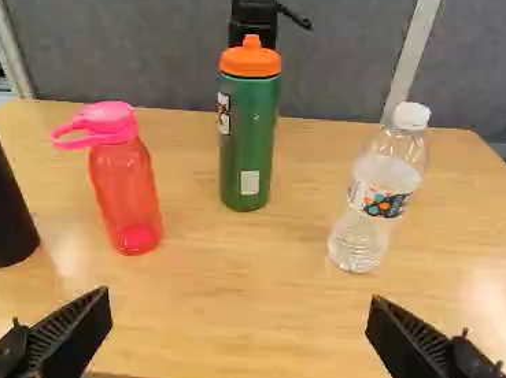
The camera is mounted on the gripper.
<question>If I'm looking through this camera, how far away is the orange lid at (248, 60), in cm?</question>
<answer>34.7 cm.</answer>
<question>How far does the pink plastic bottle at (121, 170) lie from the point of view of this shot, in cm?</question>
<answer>33.0 cm, roughly.</answer>
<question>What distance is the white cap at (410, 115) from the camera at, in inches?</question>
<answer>Close to 10.7 in.</answer>
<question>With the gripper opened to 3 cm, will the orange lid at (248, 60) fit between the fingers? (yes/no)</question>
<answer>No.</answer>
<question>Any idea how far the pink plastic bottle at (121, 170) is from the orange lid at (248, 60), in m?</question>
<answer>It's about 0.176 m.</answer>
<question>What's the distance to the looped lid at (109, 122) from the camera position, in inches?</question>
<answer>It's about 11.8 in away.</answer>
